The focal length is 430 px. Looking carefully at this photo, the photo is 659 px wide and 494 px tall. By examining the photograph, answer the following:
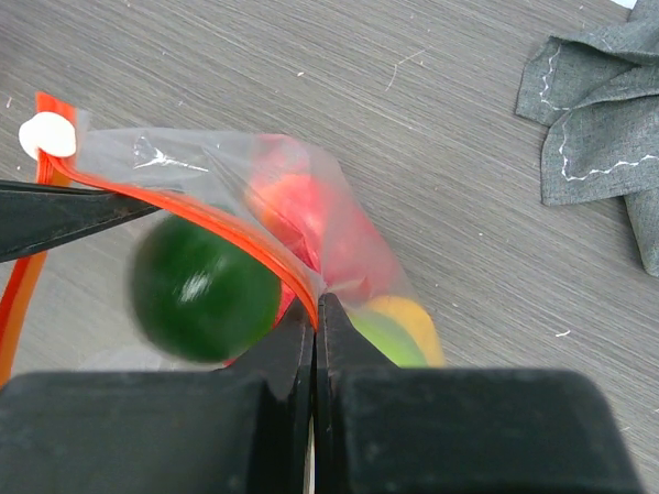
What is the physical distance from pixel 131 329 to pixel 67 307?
58 millimetres

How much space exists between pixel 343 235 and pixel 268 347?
10.30 inches

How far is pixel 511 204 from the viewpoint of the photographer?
368 millimetres

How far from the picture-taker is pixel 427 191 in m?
0.37

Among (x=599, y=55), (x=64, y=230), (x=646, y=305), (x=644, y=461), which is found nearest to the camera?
(x=64, y=230)

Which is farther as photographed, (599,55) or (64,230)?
(599,55)

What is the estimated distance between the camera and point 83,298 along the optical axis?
0.35 meters

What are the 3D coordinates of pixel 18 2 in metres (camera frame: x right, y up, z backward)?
(-0.304, 0.238, -0.414)

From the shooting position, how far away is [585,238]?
361 mm

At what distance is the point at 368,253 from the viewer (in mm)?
352

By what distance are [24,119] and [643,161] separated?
1.729 ft

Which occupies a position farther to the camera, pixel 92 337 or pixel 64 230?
pixel 92 337

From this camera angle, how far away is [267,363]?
3.33 inches

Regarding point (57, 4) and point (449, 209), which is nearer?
point (449, 209)

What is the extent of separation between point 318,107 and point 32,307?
0.30 m

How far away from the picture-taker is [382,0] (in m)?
0.41

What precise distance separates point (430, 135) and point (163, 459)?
1.256ft

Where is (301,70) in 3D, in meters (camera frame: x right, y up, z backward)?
(-0.025, 0.161, -0.396)

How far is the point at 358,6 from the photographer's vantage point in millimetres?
409

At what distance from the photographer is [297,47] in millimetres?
401

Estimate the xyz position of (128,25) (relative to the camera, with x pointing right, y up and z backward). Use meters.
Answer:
(-0.193, 0.212, -0.407)

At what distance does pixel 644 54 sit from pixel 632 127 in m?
0.06

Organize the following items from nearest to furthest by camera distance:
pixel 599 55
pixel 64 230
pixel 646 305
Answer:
1. pixel 64 230
2. pixel 646 305
3. pixel 599 55
